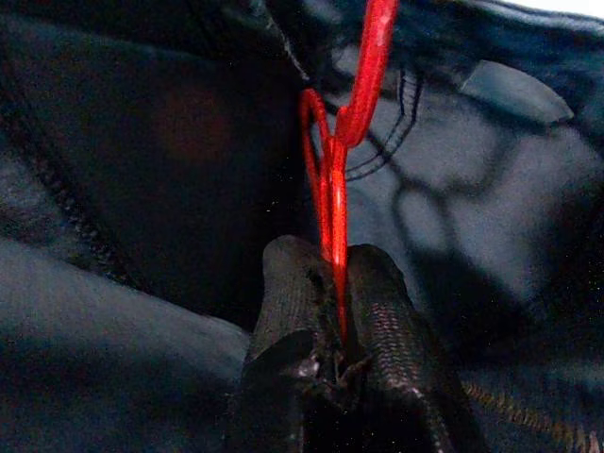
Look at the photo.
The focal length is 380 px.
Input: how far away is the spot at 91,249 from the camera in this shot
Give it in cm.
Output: Approx. 13.6 cm
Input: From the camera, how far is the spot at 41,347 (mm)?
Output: Approx. 93 mm
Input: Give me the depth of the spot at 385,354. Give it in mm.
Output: Approx. 61 mm
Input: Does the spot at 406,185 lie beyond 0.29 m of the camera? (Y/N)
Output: N
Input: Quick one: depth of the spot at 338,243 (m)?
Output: Approx. 0.086 m
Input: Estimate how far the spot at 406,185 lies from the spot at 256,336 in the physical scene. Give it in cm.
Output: Approx. 17.2 cm
